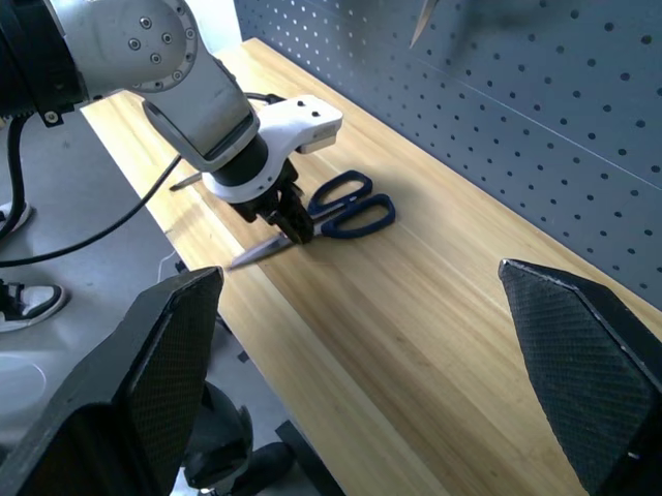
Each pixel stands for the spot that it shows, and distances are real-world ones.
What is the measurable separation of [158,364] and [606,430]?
0.075 meters

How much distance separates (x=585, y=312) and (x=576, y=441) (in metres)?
0.025

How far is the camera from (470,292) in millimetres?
365

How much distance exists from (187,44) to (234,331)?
0.766ft

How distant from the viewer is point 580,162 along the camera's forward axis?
33.9cm

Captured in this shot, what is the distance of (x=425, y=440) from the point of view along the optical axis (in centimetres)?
29.8

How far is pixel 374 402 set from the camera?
318mm

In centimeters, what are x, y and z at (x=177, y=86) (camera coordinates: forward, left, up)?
(24.6, 9.0, 9.8)

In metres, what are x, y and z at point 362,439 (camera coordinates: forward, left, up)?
(0.302, -0.028, -0.145)

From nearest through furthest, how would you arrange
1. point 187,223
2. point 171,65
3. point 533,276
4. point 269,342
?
point 533,276
point 171,65
point 269,342
point 187,223

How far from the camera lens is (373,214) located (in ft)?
1.407

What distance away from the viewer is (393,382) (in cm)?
32.5

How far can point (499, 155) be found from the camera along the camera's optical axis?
410mm

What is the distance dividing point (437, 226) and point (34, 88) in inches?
13.33

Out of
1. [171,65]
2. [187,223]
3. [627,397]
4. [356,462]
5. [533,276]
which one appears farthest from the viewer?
[187,223]

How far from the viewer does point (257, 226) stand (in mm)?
433

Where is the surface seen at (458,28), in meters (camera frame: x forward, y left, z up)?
(0.360, -0.119, 0.195)

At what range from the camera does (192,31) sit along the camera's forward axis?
0.230 meters

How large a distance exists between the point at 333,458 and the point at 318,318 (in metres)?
0.115

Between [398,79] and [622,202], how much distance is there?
0.873 ft

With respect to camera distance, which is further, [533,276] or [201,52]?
[201,52]

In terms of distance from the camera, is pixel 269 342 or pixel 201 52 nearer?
pixel 201 52

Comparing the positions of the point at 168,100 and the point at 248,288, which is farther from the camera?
the point at 248,288
